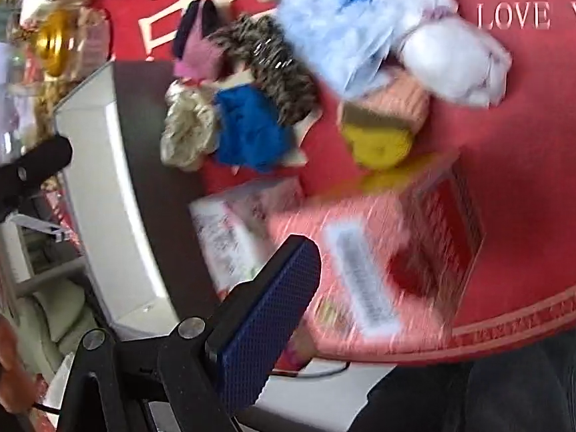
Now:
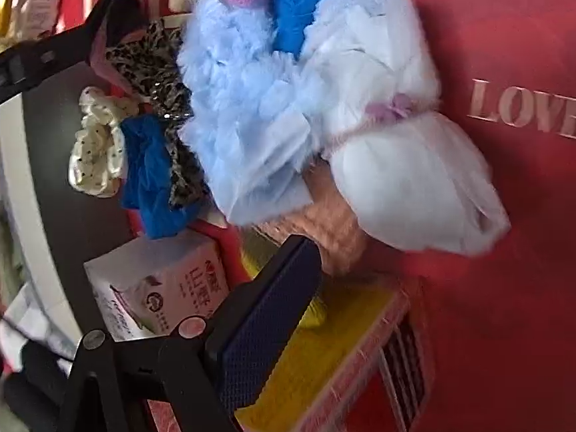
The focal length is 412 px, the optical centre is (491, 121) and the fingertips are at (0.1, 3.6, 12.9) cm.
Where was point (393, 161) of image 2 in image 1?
[442, 36]
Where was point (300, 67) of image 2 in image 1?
[375, 5]
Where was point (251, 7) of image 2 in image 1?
out of view
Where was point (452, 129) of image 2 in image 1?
[471, 24]
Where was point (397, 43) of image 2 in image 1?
out of view
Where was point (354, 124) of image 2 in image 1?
[416, 22]
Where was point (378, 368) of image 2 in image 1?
[448, 177]
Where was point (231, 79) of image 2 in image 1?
[327, 24]
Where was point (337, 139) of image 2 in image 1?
[407, 33]
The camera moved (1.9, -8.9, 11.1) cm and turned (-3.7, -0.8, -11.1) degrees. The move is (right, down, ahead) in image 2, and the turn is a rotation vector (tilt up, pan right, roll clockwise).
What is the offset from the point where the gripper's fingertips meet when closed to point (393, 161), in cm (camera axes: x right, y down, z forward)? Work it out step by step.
In image 1: (442, 36)
Lens distortion: small
With the camera's turn undone = (442, 36) rotated by (3.7, 0.8, 11.1) degrees = (467, 1)
Disparity in y = 1 - 161 = -160 px
Pixels from centre = 1 - 121 = -120 px
Depth = (focal length * move down - pixels from centre * move ahead) / disparity = (412 * (-8.9) - (-120) * 11.1) / (-160) = (-3666.8 - (-1332)) / (-160) = -2334.8 / (-160) = 14.6 cm
Right of the camera = (x - centre x) * depth / focal length = (393 - 491) * 14.6 / 412 = -3.5 cm
Down from the camera = (y - centre y) * depth / focal length = (161 - 121) * 14.6 / 412 = 1.4 cm
Offset = (right, down, depth) - fingertips = (-3.5, 1.4, 14.6) - (0.1, 3.6, 12.9) = (-3.6, -2.2, 1.7) cm
Between the fingers? no
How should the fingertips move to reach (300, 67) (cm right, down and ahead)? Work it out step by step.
In image 1: (375, 5)
Lens distortion: too large to triangulate
Depth ≈ 14.5 cm
Right of the camera ≈ -7.3 cm
Down from the camera ≈ -2.1 cm
Offset = (right, down, depth) - fingertips = (-7.3, -2.1, 14.5) - (0.1, 3.6, 12.9) = (-7.4, -5.7, 1.6) cm
Between the fingers? no
